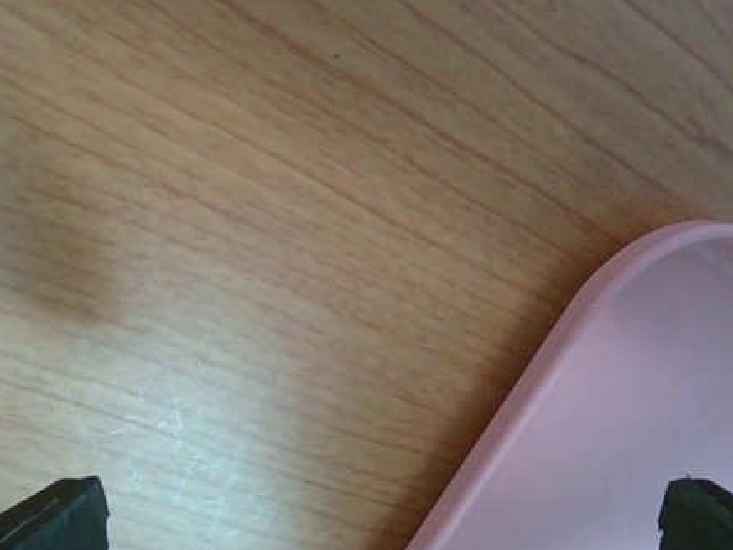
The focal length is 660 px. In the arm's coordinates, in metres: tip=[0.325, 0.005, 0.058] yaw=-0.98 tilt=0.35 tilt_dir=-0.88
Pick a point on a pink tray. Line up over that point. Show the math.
Pink tray: at (705, 356)
Where the gripper would land: (308, 368)
Error right in the image ~ 0.104 m
Error up in the image ~ -0.014 m
Image right, in the arm's axes = (cos(yaw), sin(yaw)) = (cos(-0.98), sin(-0.98)) = (0.557, -0.830)
Image up, in the arm's axes = (-sin(yaw), cos(yaw)) = (0.830, 0.557)
Move = error right * image right + error up * image up = 0.104 * (0.557, -0.830) + (-0.014) * (0.830, 0.557) = (0.046, -0.094) m
Target = tip + move = (0.325, 0.005) + (0.046, -0.094) = (0.371, -0.089) m
Length of the move = sqrt(0.046**2 + (-0.094)**2) = 0.105 m
Lined up before moving (within 0.02 m)? 0.105 >= 0.02, so no
